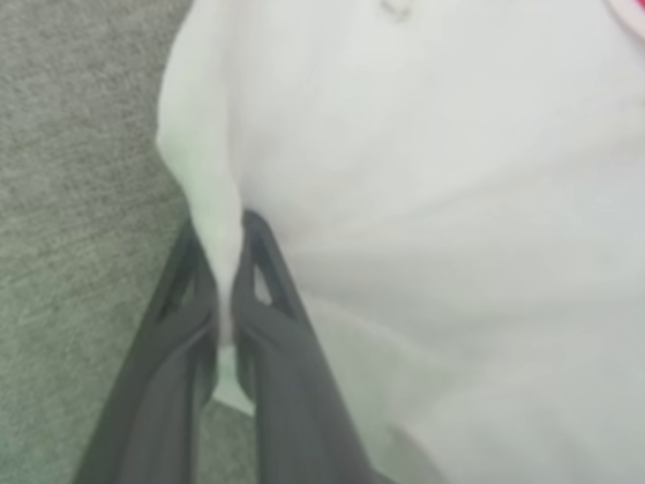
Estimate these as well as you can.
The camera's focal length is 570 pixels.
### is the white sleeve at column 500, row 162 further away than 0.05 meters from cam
yes

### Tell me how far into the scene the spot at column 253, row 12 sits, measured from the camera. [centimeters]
approximately 9.3 centimeters

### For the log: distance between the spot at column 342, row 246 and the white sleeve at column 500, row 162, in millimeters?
approximately 35 millimeters

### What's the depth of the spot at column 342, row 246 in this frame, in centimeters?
approximately 10.1 centimeters

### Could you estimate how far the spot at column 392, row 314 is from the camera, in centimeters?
approximately 10.7 centimeters

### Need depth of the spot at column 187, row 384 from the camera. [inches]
approximately 2.8 inches

